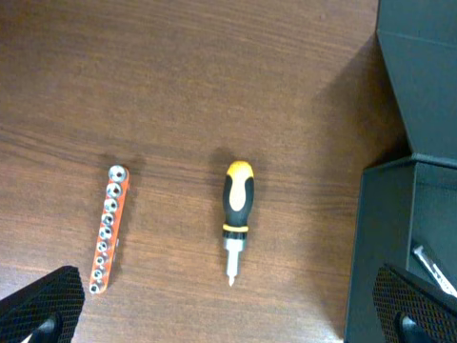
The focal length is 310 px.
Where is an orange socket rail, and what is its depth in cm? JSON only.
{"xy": [118, 186], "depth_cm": 29.3}
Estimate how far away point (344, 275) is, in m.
0.32
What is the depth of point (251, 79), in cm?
33.9
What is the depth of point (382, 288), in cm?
9.2
